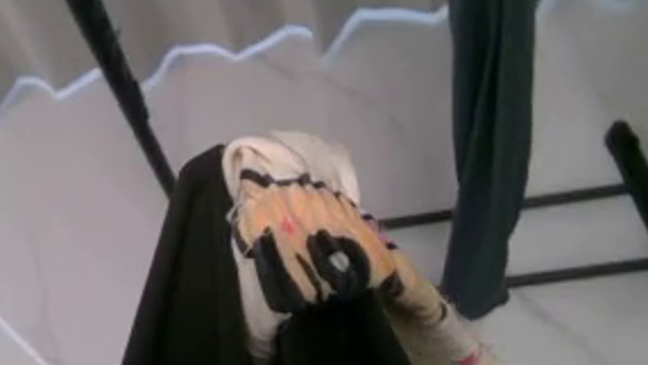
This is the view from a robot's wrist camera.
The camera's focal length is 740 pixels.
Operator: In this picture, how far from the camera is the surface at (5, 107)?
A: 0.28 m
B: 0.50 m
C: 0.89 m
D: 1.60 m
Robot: D
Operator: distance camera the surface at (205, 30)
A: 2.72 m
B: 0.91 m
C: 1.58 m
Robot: C
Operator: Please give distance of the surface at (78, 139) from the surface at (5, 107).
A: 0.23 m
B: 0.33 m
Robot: A
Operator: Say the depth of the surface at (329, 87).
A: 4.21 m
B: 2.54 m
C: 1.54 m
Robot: C
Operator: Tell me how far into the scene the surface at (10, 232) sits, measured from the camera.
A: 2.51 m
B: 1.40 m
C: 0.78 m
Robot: B
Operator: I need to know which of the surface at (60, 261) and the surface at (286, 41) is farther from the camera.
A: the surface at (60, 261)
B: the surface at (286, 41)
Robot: B
